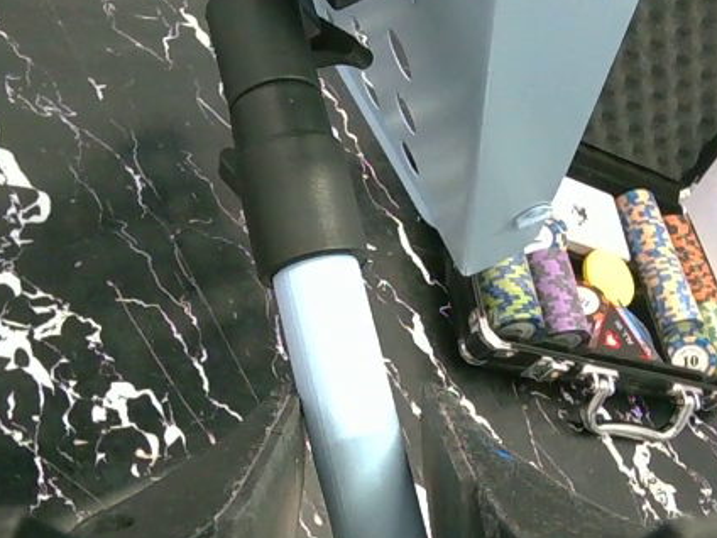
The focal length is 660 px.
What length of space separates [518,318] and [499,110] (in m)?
0.252

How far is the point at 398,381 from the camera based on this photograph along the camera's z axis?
1.291 feet

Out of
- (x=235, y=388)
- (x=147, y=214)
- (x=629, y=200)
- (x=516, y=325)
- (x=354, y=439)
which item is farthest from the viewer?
(x=629, y=200)

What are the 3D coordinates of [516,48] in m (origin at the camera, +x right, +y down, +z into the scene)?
(0.037, -0.052, 0.160)

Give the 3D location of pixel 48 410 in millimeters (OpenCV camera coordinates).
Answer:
(-136, 62, 287)

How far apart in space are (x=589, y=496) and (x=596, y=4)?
0.350 meters

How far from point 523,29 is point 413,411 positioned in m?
0.271

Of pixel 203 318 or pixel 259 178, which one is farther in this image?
pixel 203 318

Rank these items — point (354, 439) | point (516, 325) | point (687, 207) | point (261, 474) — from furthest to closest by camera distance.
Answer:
point (687, 207) > point (516, 325) > point (354, 439) > point (261, 474)

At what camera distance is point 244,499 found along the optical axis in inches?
3.13

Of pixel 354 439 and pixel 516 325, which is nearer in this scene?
pixel 354 439

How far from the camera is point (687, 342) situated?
51.7cm

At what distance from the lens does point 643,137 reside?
23.85 inches

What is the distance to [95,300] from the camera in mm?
326

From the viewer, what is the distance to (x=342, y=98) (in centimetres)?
51.6

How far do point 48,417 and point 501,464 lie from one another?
9.86 inches

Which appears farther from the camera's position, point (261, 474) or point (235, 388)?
point (235, 388)

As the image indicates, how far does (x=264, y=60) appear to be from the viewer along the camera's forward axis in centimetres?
14.9

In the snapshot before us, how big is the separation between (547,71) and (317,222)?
0.251 feet

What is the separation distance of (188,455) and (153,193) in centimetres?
15.3

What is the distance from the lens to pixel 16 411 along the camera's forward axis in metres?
0.280

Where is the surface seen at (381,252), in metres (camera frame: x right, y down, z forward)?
(0.016, -0.010, 0.447)

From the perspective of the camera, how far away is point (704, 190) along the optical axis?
0.663 meters
